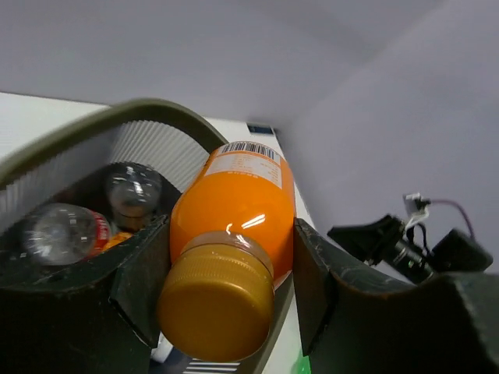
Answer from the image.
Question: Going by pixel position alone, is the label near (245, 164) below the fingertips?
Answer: No

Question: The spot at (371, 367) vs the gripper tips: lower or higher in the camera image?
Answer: Lower

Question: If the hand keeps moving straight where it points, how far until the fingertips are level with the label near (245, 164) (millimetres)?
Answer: Approx. 22 millimeters

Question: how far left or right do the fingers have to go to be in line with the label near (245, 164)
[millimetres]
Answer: Right by 6 millimeters

